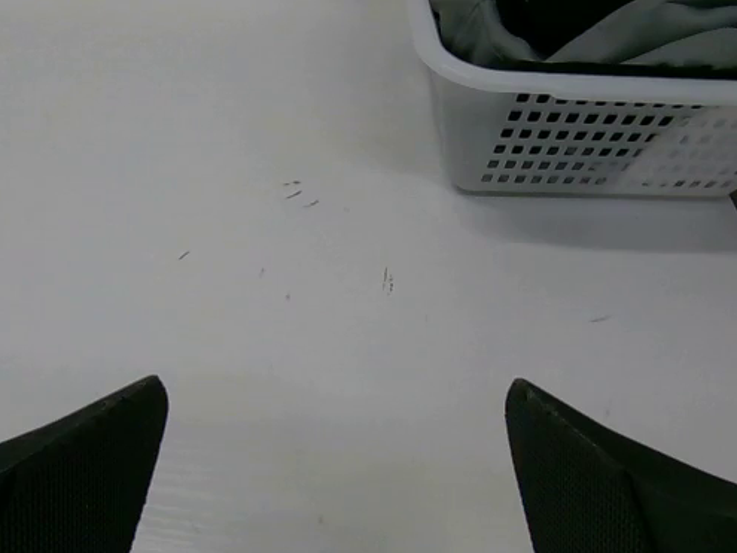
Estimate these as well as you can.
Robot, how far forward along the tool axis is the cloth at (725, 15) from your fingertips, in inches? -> 8.8 inches
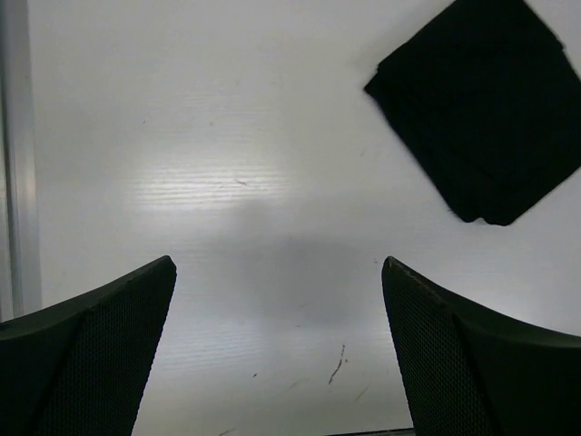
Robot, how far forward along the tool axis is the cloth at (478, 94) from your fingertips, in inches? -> 8.9 inches
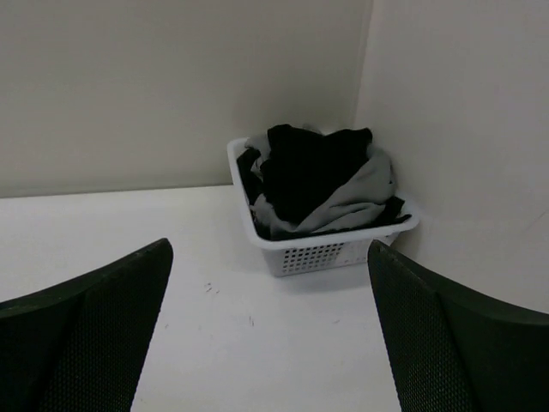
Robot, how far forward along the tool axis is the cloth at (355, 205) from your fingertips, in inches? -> 9.3 inches
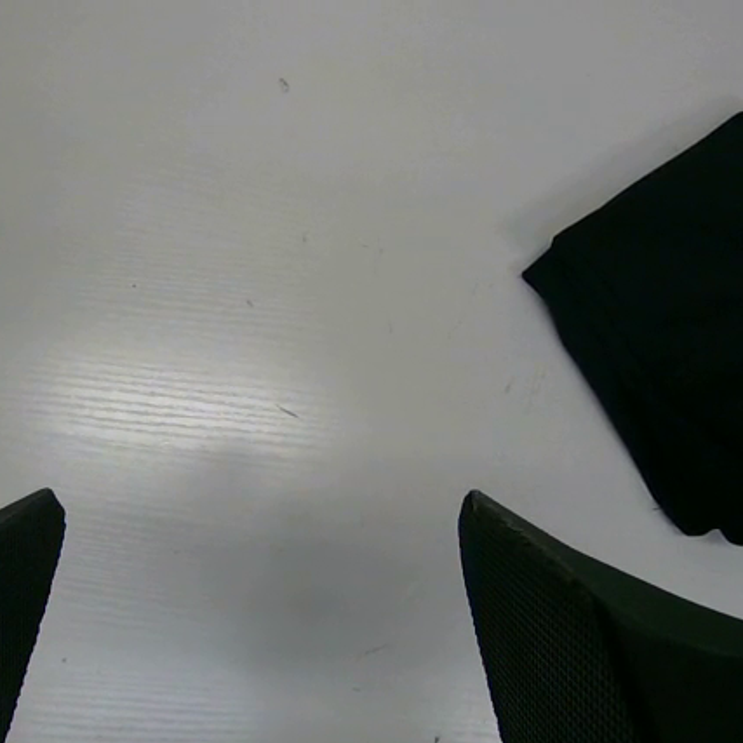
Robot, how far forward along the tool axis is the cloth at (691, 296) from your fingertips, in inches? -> 7.8 inches
